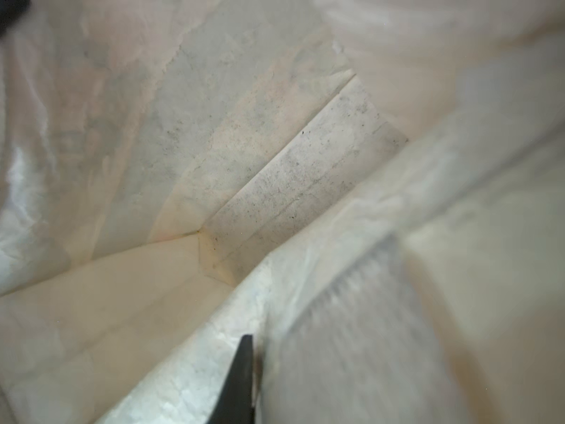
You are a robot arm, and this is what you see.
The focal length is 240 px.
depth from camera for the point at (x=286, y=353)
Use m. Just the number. 0.080
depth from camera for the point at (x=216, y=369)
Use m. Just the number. 0.106
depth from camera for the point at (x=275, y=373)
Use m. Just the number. 0.089
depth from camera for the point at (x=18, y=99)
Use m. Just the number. 0.092
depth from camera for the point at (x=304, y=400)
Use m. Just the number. 0.062
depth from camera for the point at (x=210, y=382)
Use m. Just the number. 0.103
